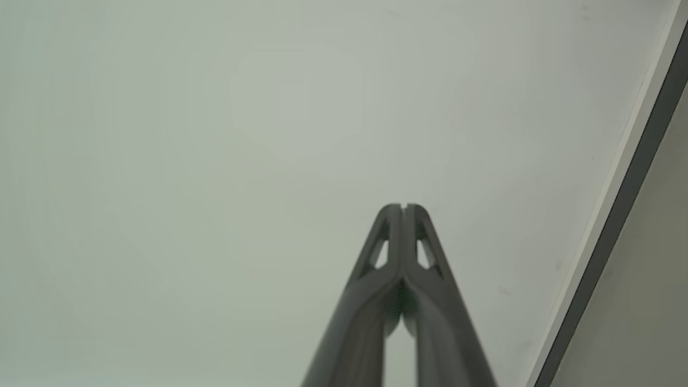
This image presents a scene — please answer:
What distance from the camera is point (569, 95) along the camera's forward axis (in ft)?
1.915

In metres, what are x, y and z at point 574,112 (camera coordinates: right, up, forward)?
(0.369, 0.132, 0.597)

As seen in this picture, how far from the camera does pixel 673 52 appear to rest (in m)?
0.523

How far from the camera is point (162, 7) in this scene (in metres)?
0.574

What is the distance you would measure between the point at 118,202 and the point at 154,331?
0.323 meters

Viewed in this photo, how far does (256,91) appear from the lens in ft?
2.055

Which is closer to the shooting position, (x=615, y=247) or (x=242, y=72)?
(x=242, y=72)

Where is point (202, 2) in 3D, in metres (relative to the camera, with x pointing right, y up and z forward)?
(-0.188, 0.257, 0.566)

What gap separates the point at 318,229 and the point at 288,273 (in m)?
0.125

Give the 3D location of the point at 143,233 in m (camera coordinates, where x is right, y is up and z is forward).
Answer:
(-0.355, -0.072, 0.778)

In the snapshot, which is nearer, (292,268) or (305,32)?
(305,32)

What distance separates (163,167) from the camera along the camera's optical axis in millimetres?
705

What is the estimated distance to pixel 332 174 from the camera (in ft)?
2.268

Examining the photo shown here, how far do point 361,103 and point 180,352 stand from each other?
2.306ft

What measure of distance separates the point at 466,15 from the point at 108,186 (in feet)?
2.088

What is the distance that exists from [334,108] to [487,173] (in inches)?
11.04

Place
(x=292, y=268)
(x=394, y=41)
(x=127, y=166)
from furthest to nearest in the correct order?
(x=292, y=268)
(x=127, y=166)
(x=394, y=41)

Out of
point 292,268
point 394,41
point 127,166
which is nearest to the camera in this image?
point 394,41

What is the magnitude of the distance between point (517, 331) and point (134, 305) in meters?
0.818

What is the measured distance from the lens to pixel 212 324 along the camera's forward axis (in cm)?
89.9

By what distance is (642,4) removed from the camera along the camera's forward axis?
50.6 cm

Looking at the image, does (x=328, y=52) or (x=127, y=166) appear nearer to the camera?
(x=328, y=52)

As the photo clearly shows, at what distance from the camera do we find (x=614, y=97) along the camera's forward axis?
0.578m
